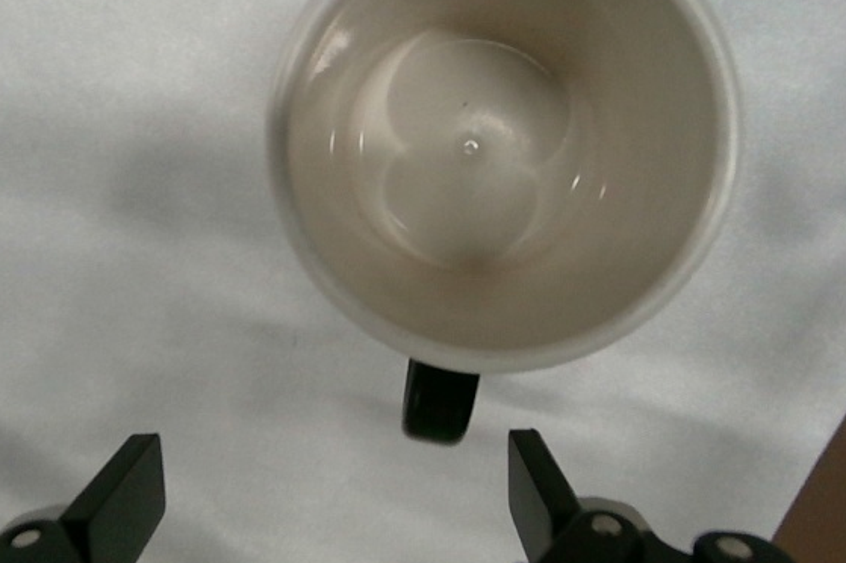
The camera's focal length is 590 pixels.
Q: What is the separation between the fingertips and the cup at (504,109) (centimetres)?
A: 12 cm
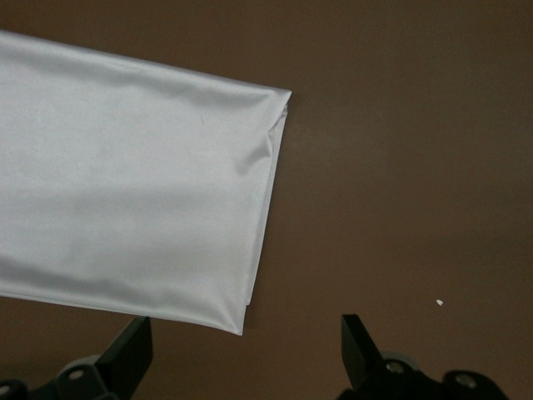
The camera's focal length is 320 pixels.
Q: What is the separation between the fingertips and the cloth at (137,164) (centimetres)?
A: 34 cm
